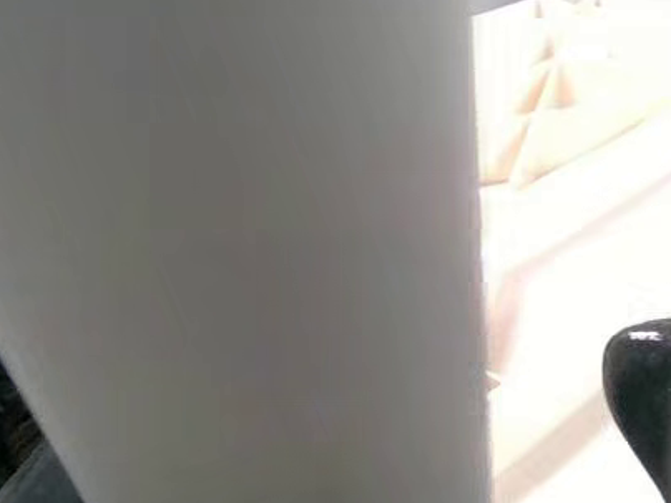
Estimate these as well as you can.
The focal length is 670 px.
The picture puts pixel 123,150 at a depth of 46 mm.
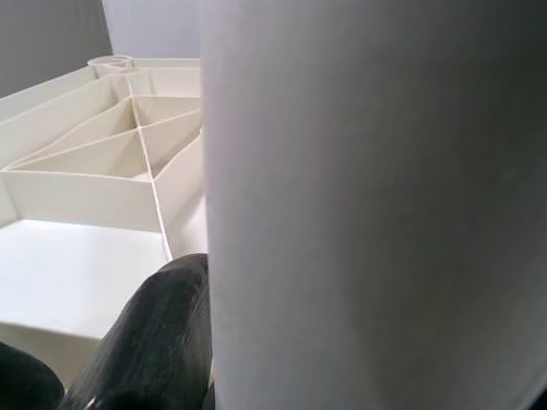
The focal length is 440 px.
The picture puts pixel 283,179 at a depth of 55 mm.
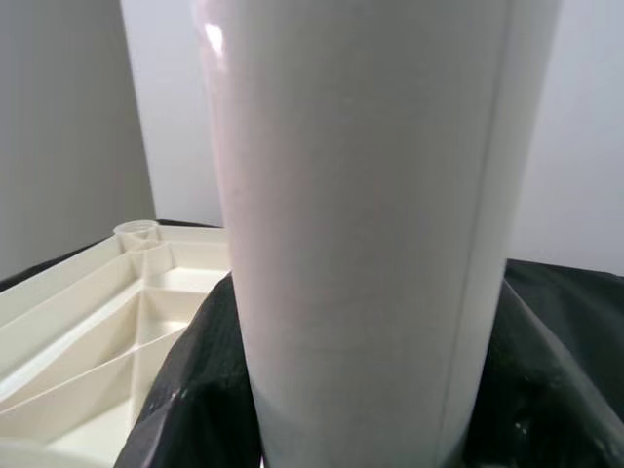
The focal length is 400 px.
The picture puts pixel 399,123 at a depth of 51 mm.
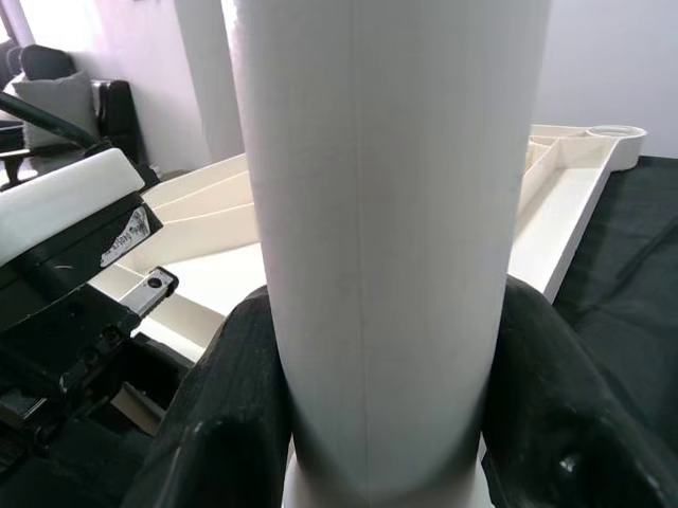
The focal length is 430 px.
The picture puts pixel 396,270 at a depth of 53 mm.
